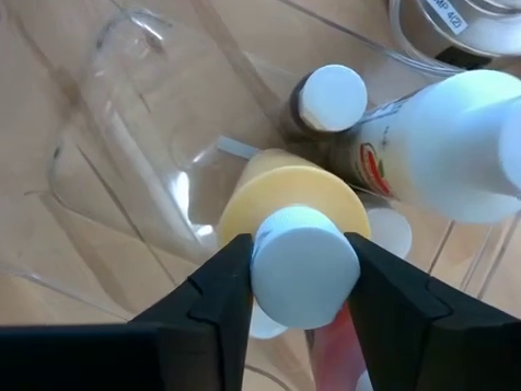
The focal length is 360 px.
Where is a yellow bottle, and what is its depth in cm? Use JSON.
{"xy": [285, 210], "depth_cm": 10.9}
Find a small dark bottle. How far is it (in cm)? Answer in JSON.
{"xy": [323, 101], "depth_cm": 15.7}
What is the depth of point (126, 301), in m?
0.255
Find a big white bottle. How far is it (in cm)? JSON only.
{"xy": [471, 145], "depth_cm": 9.8}
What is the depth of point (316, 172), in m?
0.118
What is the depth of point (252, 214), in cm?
11.9
